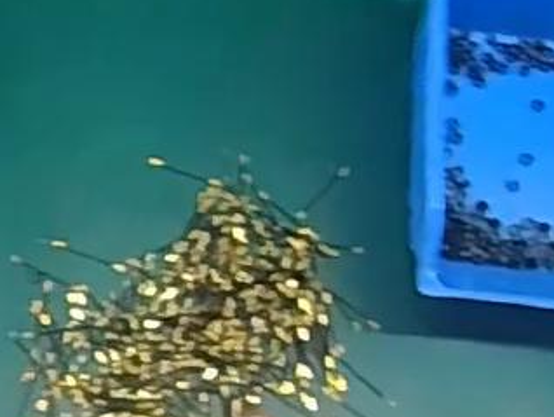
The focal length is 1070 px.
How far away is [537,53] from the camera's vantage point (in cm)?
42.5

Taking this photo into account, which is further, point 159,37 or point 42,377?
point 159,37

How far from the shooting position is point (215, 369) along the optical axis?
1.198 feet

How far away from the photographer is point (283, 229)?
15.22 inches

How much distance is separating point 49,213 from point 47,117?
40 mm

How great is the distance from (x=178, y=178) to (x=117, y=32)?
68mm

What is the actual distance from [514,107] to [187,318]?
0.151 metres

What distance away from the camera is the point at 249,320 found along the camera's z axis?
0.372 metres

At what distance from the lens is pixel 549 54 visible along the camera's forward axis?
426 millimetres

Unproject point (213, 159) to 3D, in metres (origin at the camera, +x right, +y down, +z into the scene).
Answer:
(-0.024, -0.018, 0.398)

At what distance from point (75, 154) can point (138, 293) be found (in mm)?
59

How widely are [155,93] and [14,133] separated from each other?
0.183 ft

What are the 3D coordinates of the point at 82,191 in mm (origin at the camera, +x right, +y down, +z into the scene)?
(-71, -6, 387)

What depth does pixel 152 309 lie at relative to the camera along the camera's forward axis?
372mm

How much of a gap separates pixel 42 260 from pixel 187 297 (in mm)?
53

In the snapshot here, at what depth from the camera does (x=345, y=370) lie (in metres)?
0.371

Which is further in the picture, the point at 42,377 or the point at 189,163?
the point at 189,163

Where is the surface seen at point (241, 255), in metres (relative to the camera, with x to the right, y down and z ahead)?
(-0.013, 0.016, 0.381)

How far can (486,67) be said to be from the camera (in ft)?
1.379

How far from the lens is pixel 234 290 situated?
0.375m

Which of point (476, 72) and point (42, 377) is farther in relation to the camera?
point (476, 72)
